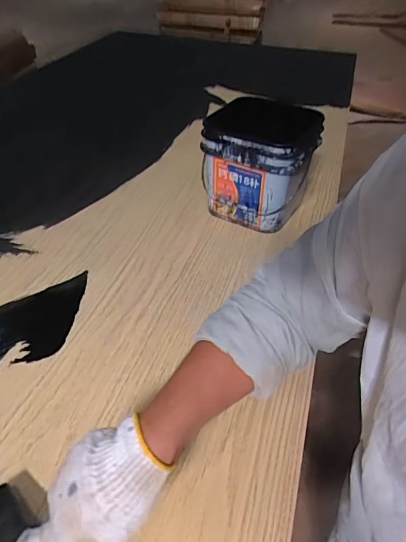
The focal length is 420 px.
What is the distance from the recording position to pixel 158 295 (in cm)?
73.9

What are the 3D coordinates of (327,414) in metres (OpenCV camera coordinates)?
(0.463, 0.533, 1.559)

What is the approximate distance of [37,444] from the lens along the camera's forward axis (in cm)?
53.4

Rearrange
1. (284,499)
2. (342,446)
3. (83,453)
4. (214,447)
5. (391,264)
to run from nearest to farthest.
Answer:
(391,264)
(83,453)
(284,499)
(214,447)
(342,446)

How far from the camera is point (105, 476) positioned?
36.2cm

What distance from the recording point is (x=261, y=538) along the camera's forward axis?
458 millimetres

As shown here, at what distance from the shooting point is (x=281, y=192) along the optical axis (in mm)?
809

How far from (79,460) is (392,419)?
0.901ft

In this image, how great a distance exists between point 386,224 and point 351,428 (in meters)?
1.451

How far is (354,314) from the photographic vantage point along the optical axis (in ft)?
1.268

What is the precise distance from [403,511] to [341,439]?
4.295ft

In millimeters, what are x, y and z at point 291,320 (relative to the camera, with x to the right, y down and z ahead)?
(90, 50, 430)

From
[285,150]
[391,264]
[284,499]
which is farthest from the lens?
[285,150]

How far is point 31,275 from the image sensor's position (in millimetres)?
759

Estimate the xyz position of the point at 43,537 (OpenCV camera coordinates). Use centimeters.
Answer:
(-14.8, 24.7, 38.9)

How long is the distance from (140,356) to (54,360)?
127 mm

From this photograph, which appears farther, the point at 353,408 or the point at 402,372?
the point at 353,408

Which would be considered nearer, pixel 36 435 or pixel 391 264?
pixel 391 264

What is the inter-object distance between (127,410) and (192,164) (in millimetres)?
662

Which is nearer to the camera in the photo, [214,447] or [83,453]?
[83,453]

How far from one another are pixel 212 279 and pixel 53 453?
38.1 cm

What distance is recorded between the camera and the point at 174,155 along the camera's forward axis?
3.589 feet

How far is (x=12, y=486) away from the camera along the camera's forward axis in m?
0.488
